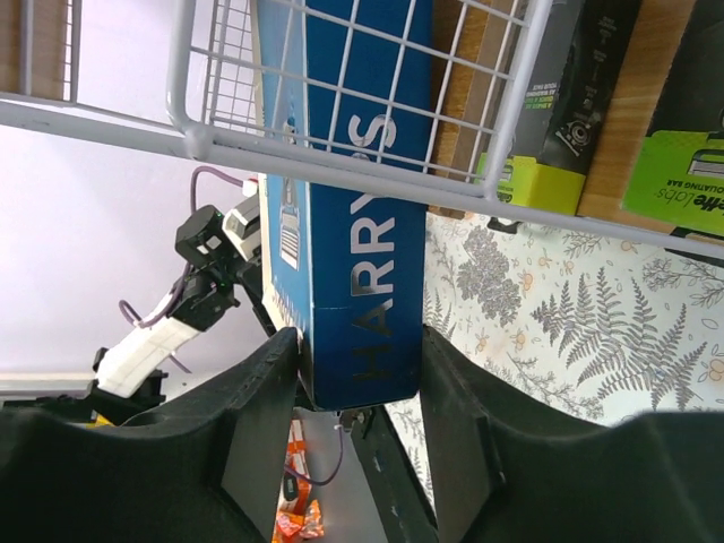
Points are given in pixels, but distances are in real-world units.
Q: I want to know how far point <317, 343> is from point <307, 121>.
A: 0.058 m.
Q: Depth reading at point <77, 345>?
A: 0.954 m.
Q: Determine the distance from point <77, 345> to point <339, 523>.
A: 0.669 m.
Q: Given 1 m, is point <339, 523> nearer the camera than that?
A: Yes.
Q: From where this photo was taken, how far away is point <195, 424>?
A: 0.065 m.
